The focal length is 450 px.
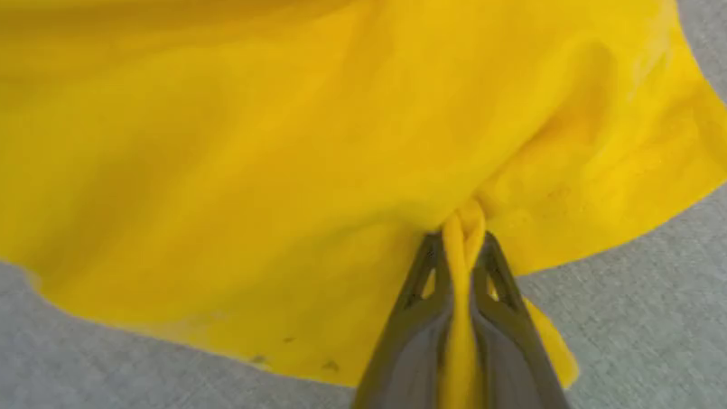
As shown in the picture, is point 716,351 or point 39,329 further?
point 39,329

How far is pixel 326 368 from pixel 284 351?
0.011 meters

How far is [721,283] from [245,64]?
0.413ft

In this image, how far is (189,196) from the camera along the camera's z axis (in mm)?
108

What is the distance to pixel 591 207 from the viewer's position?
0.100m

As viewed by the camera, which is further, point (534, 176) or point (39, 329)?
point (39, 329)

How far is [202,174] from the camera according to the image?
0.354 ft

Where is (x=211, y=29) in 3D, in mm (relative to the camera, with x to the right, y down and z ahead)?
(-35, -41, 110)

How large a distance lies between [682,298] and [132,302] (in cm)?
13.0

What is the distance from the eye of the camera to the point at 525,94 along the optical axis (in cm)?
9.3

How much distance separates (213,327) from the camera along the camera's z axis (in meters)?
0.112

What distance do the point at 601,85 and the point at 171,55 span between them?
0.098 m

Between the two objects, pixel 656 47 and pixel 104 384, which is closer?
pixel 656 47

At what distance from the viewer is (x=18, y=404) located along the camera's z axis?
11.6 cm

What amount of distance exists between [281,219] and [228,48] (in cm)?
4.1

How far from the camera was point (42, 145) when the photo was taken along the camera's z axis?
11.1 centimetres

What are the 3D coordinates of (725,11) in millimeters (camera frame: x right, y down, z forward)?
(93, -50, 99)

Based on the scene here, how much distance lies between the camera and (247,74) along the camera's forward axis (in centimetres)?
10.7

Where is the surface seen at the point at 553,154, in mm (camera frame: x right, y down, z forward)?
(43, -11, 97)

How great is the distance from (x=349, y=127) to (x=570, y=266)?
0.063 meters

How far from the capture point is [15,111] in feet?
0.365
